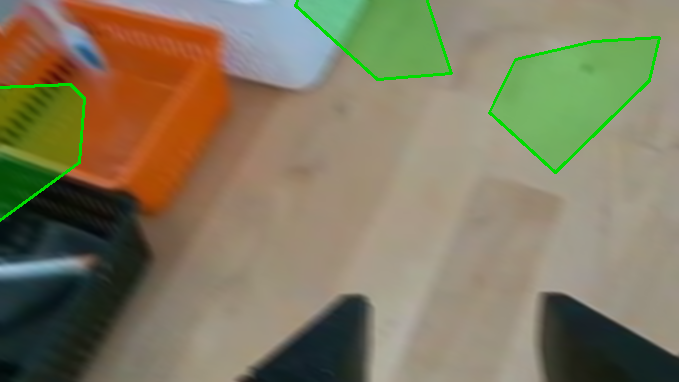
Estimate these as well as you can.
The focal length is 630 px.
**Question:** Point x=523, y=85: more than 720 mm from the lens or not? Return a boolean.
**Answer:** False

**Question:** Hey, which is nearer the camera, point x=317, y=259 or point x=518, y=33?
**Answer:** point x=317, y=259

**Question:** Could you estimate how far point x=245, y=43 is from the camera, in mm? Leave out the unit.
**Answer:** 375

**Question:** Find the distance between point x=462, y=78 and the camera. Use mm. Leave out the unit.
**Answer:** 388

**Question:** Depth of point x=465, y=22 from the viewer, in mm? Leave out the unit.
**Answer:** 412

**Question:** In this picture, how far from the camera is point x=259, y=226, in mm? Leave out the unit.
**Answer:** 364

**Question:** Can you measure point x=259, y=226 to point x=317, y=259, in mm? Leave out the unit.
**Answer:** 42

